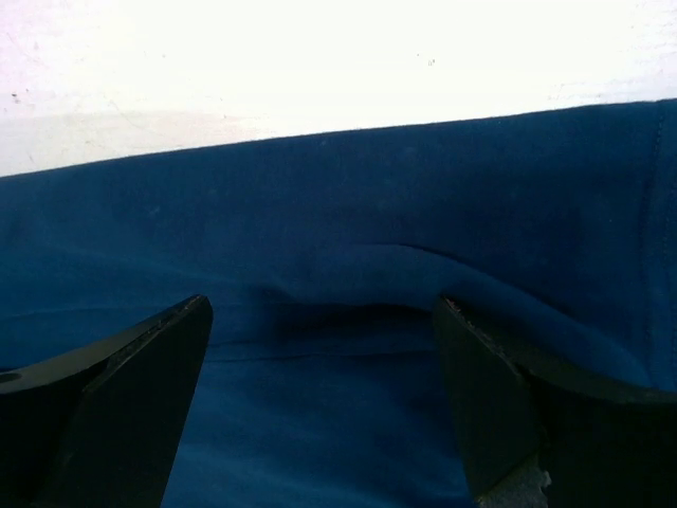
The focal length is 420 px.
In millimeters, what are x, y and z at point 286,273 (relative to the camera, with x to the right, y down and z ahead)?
(-20, 5, 161)

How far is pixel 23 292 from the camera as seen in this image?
0.196 meters

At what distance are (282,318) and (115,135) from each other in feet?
0.355

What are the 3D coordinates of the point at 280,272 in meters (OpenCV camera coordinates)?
(-0.023, 0.005, 0.161)

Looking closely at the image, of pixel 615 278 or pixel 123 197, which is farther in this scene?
pixel 123 197

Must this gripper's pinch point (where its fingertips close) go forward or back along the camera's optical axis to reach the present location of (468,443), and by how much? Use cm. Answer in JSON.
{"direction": "back", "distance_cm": 3.7}

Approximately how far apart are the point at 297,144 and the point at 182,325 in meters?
0.077

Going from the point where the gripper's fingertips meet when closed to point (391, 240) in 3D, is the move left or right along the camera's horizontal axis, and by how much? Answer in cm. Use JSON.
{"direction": "right", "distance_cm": 2.6}

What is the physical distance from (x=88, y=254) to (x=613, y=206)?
0.666 feet

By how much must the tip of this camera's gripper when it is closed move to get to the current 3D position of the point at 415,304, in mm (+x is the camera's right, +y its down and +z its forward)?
(35, 0, 5)

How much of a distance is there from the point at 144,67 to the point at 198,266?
84 mm

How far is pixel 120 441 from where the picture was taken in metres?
0.089

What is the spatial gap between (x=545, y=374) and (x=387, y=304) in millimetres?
81

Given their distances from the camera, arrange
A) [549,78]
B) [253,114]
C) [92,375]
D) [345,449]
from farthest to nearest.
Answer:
[345,449] → [253,114] → [549,78] → [92,375]

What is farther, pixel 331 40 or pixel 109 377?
pixel 331 40

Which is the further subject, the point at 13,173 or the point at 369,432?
the point at 13,173

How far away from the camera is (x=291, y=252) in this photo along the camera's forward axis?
16.0cm

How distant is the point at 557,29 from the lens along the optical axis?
0.130 metres

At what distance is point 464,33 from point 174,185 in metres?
0.122

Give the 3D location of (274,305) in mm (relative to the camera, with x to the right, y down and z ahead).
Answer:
(-27, 19, 172)

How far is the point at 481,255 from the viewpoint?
0.146 m

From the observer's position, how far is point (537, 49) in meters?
0.132

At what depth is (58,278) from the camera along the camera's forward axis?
0.187 m

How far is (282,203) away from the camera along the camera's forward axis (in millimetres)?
159

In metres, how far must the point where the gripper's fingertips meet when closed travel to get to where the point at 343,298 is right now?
0.013

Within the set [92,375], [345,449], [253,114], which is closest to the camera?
[92,375]

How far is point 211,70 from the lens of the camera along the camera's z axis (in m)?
0.161
